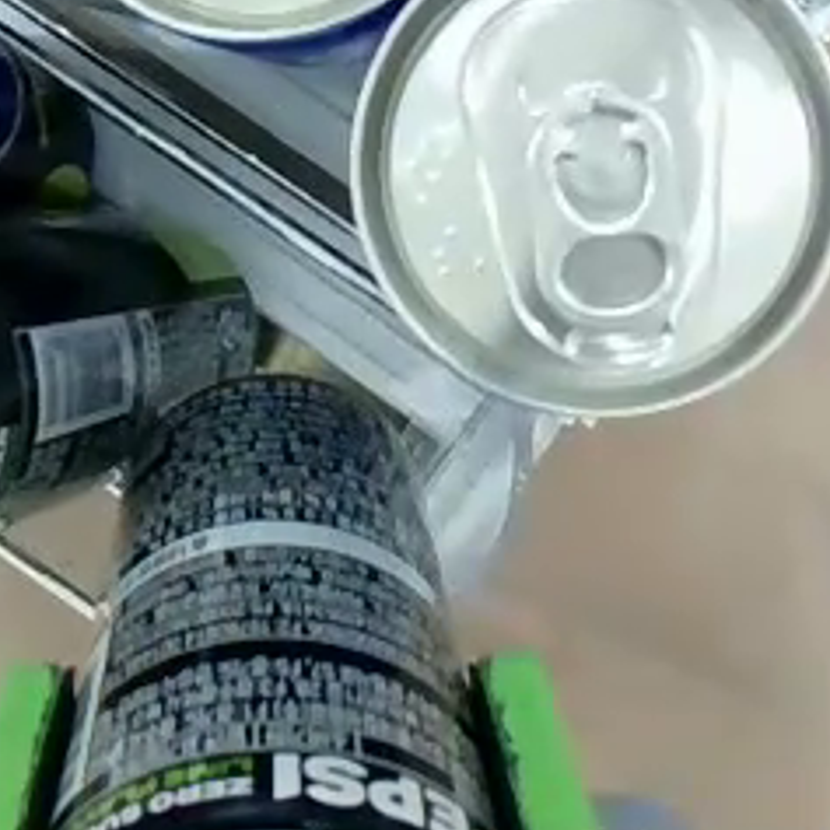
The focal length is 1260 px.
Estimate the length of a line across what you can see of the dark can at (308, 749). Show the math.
Real size ≈ 4.3 cm
Edges: (71, 739), (484, 758)
Size in pixels = √((484 − 71)² + (758 − 739)²) = 413 px
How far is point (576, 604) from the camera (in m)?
0.276
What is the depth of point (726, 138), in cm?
12.2
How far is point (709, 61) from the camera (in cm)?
12.1
